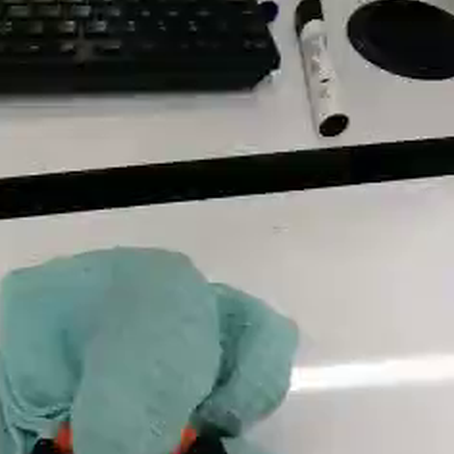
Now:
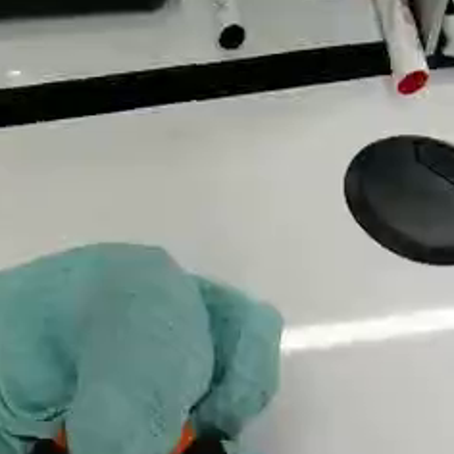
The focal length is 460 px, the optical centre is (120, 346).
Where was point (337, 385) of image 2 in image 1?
out of view
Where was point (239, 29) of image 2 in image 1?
[342, 119]
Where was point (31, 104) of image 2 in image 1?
[119, 187]
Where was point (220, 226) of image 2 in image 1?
[329, 336]
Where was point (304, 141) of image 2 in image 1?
[415, 242]
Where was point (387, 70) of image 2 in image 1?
out of view
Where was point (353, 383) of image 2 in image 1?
out of view
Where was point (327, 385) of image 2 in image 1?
out of view
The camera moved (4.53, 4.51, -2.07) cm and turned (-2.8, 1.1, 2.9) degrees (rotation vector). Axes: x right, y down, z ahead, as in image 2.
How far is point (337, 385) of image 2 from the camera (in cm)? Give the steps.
Same point in image 1: out of view, so can't triangulate
Estimated depth ≈ 22.1 cm
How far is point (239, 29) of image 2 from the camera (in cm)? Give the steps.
Same point in image 1: (342, 119)
Lens distortion: small
Without the rotation = (342, 119) rotated by (2.8, -1.1, -2.9) degrees = (324, 81)
Disparity in x = 324 - 239 = 85 px
Pixels from centre = 324 - 120 = 204 px
Depth = (focal length × move right - pixels from centre × move ahead) / disparity = (460 × 4.53 - 204 × (-2.07)) / 85 = (2083.8 - (-422.28)) / 85 = 2506.08 / 85 = 29.5 cm
